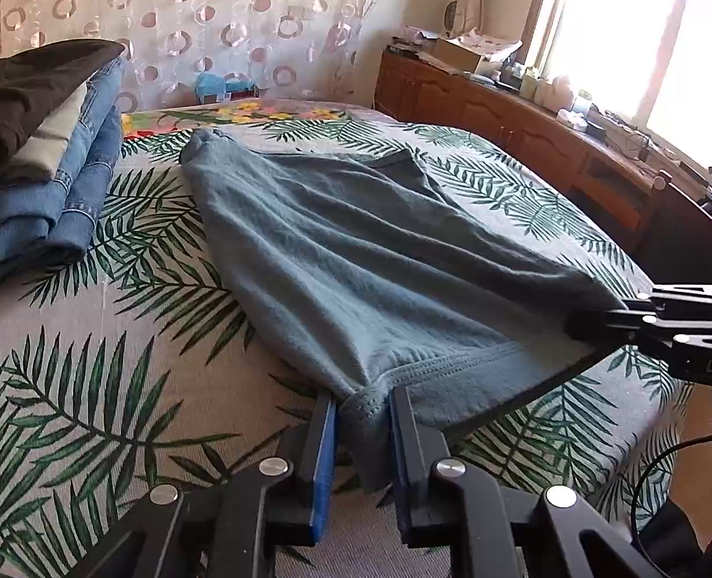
d(the soft grey-blue knit pants at (350, 245), the palm-leaf bedspread at (81, 387)):
16.4 centimetres
point (453, 41) distance to camera:
161.0 centimetres
the soft grey-blue knit pants at (350, 245) depth estimate:
20.3 centimetres
point (416, 215)/the palm-leaf bedspread at (81, 387) farther from lens:
Point (416, 215)
